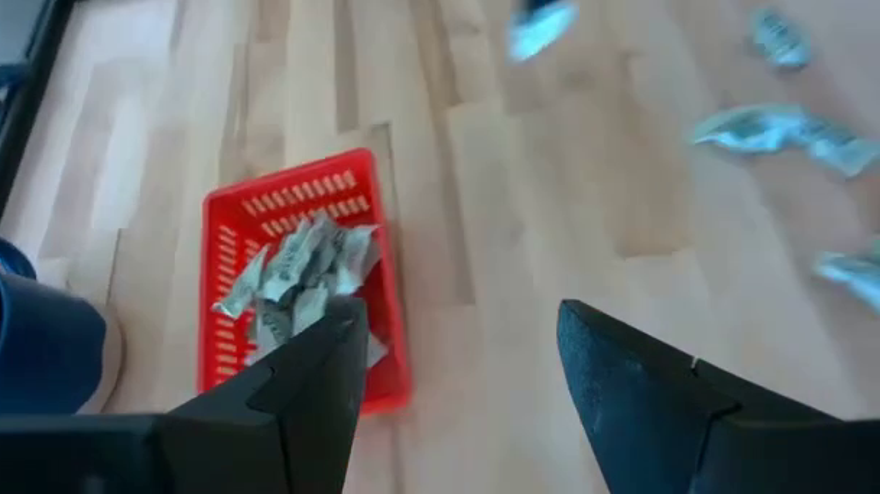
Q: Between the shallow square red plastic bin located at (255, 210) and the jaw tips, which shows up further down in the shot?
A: The jaw tips.
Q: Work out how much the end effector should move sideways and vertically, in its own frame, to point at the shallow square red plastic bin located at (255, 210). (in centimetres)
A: Left by 12.0 centimetres, down by 3.2 centimetres.
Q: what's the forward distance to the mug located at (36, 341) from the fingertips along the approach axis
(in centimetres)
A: 13.0 centimetres.
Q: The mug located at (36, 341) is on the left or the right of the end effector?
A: Left.
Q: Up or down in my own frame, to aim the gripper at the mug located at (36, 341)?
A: Down.
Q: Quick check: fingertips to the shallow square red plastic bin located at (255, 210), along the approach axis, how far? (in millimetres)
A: 197 millimetres.
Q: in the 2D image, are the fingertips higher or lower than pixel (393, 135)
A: Lower.
